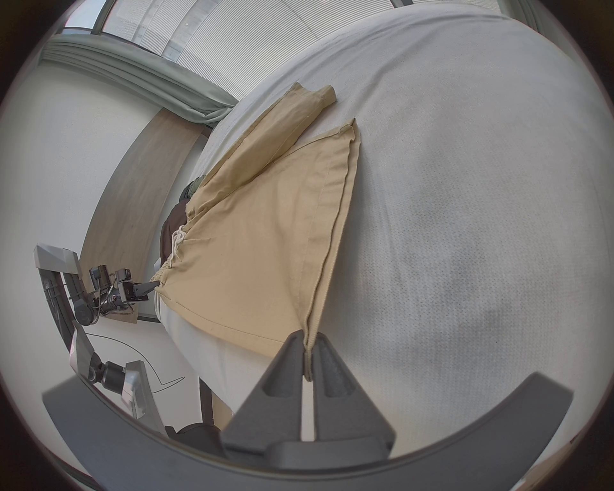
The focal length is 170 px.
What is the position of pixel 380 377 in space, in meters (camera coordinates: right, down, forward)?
(0.051, 0.091, 0.090)

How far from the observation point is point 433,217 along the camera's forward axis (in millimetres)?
99

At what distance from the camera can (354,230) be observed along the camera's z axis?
0.136 m

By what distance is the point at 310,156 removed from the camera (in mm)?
188

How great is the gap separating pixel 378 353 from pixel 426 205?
11.1 cm

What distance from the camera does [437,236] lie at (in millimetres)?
94

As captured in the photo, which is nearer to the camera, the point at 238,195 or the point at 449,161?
the point at 449,161

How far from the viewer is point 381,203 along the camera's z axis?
0.127 meters

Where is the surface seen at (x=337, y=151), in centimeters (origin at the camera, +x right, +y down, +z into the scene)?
(3.1, -9.4, 15.1)

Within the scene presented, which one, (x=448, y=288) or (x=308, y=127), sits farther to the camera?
(x=308, y=127)

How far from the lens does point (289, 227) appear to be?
0.167 meters

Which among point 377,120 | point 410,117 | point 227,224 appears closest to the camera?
point 410,117

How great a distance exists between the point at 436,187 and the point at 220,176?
32.0 centimetres

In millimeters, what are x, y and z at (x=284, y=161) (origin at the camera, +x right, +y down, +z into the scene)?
(-32, -125, 228)

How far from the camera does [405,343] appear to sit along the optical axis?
0.089m

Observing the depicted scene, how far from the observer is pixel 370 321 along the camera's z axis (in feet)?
0.354

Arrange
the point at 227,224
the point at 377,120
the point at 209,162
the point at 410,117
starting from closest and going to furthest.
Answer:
the point at 410,117 < the point at 377,120 < the point at 227,224 < the point at 209,162

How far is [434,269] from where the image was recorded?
0.091 metres

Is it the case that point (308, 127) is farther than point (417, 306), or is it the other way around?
point (308, 127)

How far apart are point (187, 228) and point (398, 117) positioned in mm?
464

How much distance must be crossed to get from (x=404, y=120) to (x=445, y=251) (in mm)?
137

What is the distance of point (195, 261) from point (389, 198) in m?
0.366

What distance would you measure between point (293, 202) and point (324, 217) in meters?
0.061
